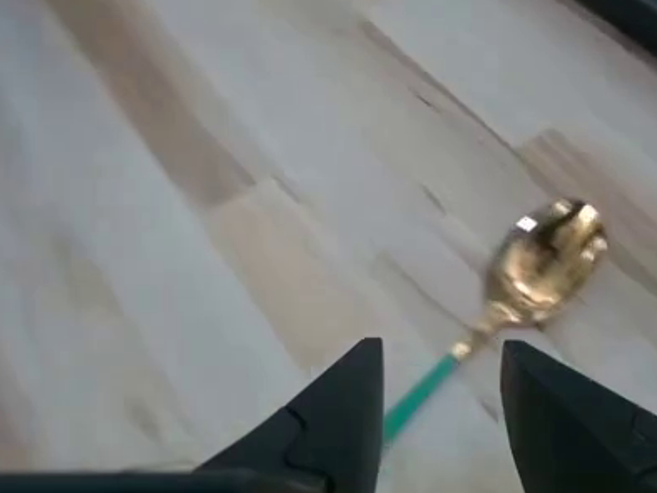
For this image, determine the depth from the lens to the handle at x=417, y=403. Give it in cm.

18.3 cm

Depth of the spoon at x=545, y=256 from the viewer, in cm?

19.0 cm

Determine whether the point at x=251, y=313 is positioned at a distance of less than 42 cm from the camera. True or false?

true

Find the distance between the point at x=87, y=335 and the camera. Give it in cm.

21.6 cm

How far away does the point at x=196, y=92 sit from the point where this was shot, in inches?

10.8 in

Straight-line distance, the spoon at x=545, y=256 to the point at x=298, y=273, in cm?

9.5 cm

